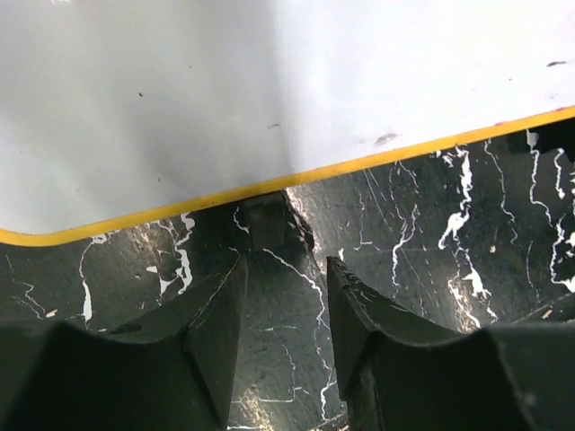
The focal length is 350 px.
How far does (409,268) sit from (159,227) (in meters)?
0.124

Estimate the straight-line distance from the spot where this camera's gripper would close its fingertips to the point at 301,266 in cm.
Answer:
2.1

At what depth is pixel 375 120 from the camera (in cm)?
12.6

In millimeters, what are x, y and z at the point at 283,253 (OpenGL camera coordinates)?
(-3, -16, -165)

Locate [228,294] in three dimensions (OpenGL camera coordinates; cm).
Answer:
(-2.0, -2.5, -11.5)

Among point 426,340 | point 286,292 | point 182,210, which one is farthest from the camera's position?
point 286,292

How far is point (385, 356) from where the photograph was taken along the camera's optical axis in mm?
62

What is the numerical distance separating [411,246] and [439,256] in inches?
0.71

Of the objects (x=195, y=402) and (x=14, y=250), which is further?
(x=14, y=250)

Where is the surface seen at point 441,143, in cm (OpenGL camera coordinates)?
(6.0, 3.0, -13.7)

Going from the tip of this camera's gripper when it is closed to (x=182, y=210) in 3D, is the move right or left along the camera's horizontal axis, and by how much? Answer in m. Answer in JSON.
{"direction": "left", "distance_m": 0.041}

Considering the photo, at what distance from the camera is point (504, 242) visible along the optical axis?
18.8 centimetres

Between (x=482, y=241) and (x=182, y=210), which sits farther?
(x=482, y=241)

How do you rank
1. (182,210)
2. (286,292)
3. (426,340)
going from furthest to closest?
(286,292) → (182,210) → (426,340)

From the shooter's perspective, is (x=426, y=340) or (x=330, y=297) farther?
(x=330, y=297)

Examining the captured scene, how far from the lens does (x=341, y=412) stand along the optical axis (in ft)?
0.645

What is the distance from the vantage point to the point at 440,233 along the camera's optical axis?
17.9 cm

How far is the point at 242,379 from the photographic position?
178 mm

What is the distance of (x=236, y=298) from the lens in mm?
134

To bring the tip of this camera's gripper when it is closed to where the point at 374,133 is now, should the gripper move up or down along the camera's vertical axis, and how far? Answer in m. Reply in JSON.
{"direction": "up", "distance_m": 0.051}

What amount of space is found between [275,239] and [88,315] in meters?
0.089

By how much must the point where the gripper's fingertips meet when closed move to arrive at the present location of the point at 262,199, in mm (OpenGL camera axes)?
(-10, 28, -7)

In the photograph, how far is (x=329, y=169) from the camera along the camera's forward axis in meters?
0.136

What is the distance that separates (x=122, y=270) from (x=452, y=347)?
5.67 inches

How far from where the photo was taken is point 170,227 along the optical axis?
0.496 feet

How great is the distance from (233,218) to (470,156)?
0.389ft
